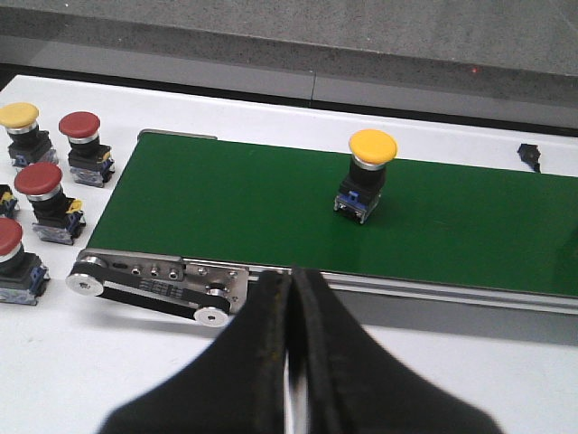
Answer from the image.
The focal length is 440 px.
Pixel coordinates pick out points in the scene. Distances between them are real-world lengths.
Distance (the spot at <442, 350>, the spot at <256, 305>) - 0.336 metres
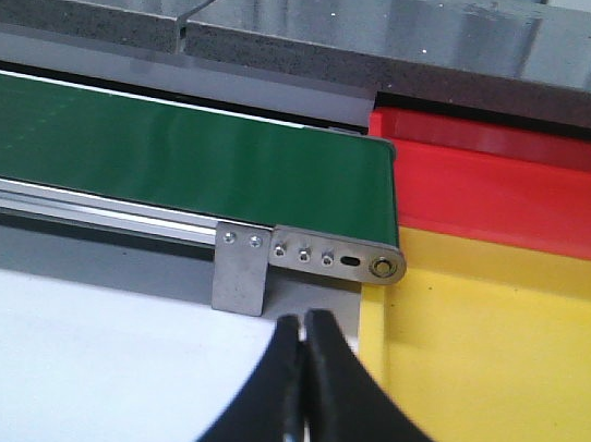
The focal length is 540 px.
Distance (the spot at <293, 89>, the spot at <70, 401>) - 0.421 metres
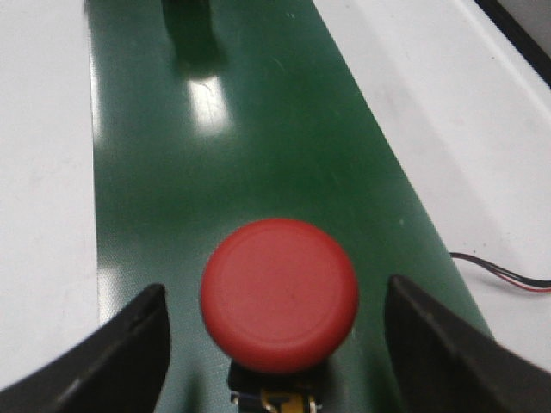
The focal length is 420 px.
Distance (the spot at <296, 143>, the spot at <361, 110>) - 0.042 metres
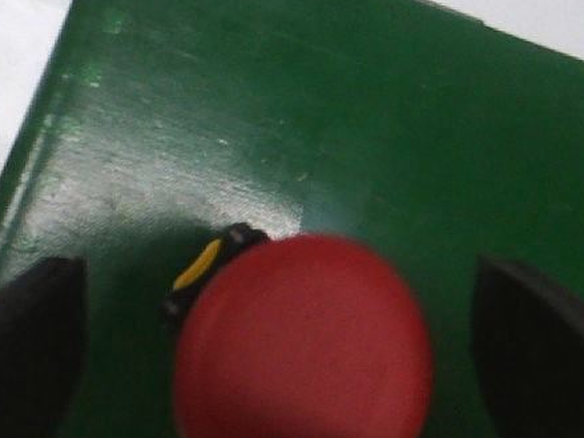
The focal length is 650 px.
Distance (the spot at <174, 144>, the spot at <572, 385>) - 0.109 metres
